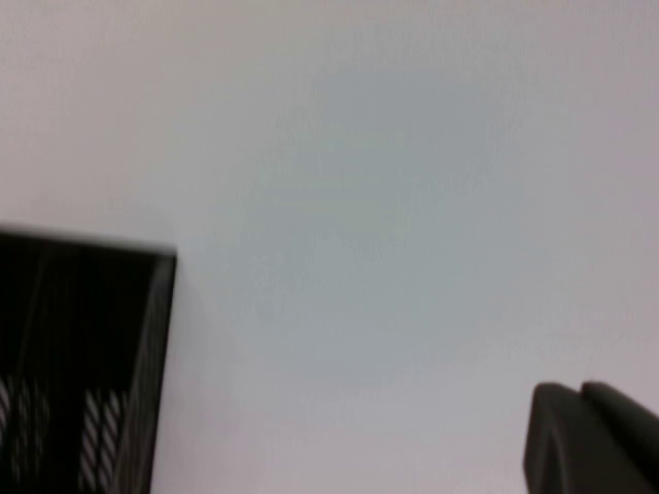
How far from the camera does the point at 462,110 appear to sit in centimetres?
38.6

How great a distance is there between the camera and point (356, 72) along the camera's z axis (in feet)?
1.26

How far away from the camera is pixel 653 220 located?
39.0cm

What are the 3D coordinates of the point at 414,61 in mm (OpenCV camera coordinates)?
(53, -122, 385)

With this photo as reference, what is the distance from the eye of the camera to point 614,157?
0.39 m

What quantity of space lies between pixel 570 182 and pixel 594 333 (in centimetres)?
9.6

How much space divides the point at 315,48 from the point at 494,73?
0.11 meters

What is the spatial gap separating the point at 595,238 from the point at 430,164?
0.368ft

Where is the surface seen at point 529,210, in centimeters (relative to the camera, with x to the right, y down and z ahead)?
(12.6, -3.1, 39.0)

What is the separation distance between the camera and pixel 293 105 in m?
0.39

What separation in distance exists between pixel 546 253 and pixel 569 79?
107 millimetres

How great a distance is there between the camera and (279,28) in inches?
15.11

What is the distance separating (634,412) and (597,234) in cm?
31.8

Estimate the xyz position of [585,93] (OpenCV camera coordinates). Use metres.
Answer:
(0.157, -0.102, 0.385)

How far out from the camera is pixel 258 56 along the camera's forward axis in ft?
1.26

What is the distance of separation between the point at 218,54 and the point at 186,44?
0.02m

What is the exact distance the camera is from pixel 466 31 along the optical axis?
1.259 ft

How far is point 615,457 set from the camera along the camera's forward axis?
87mm
